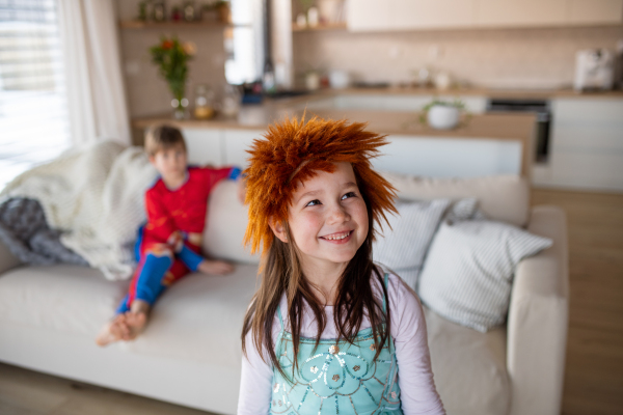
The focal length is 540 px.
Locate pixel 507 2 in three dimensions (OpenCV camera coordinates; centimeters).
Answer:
(182, -191, 504)

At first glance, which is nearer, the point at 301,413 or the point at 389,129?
the point at 301,413

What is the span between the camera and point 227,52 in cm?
546

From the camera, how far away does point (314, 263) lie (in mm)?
1094

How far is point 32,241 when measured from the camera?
239 cm

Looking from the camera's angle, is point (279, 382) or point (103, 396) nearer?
point (279, 382)

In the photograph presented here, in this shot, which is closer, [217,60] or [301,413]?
[301,413]

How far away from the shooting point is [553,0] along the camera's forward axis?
16.1 ft

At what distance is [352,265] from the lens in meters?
1.11

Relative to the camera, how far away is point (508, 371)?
160 cm

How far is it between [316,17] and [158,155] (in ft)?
14.1

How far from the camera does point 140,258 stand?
7.43ft

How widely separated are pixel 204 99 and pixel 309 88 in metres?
2.36

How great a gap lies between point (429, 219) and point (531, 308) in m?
0.53

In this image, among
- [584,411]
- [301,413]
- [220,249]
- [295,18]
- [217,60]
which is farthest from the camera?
[295,18]

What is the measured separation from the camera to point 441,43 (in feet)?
18.9

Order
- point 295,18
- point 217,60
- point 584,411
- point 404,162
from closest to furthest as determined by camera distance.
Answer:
point 584,411
point 404,162
point 217,60
point 295,18

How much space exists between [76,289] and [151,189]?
50 centimetres

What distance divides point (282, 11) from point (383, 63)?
1.26 metres

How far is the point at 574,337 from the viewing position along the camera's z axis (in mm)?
2498

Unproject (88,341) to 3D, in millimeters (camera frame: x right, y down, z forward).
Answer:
(-850, 513, 2070)

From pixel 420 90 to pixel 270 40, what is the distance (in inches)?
74.8

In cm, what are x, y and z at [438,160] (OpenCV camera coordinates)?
(70, -26, 300)
